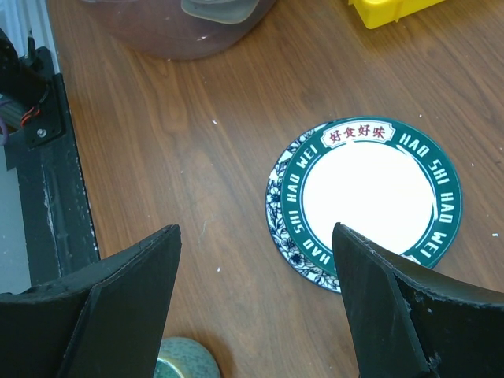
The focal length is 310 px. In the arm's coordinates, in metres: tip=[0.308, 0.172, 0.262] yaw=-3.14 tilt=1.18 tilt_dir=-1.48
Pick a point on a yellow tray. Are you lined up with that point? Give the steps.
Yellow tray: pixel (376, 13)
Spot straight below the gripper: (294, 263)
Gap right in the picture ≈ 0.122 m
Gap up in the picture ≈ 0.322 m
Picture right, in the arm's axes = (cos(yaw), sin(yaw)) = (cos(-3.14), sin(-3.14)) = (-1.000, -0.002)
Picture up, in the arm's axes = (-sin(yaw), cos(yaw)) = (0.002, -1.000)
Move = gap right × picture right + gap up × picture up = 0.122 × (-1.000, -0.002) + 0.322 × (0.002, -1.000) = (-0.121, -0.322) m
Target = tip + move = (0.308, 0.172) + (-0.121, -0.322) = (0.187, -0.150) m
Distance to move = √((-0.121)² + (-0.322)²) = 0.344 m
Lined up (within 0.02 m)? 0.344 ≥ 0.02, so no
